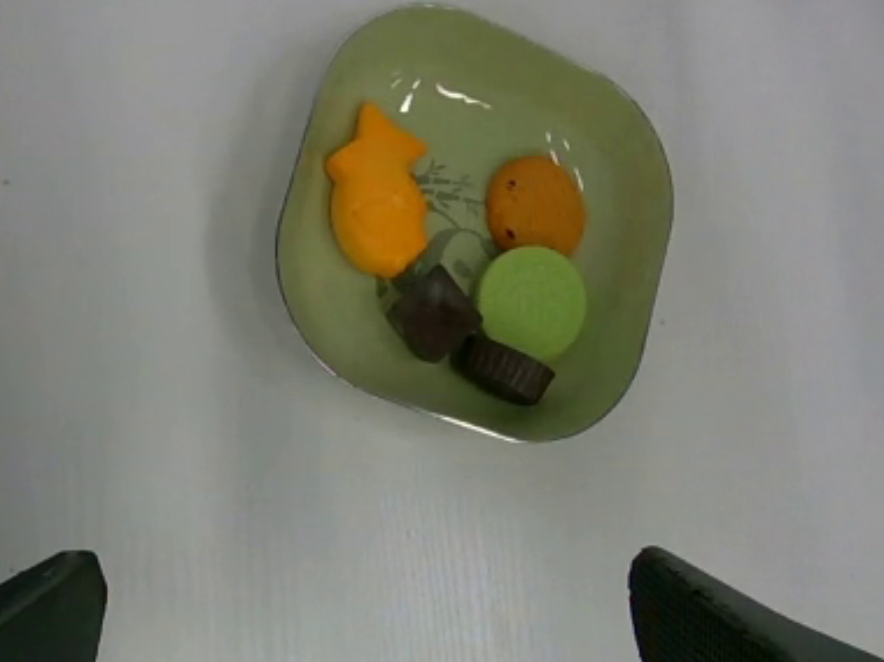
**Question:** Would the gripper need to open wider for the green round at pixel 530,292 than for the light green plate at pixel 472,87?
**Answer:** No

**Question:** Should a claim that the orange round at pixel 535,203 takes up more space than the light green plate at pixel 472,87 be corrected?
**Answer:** Yes

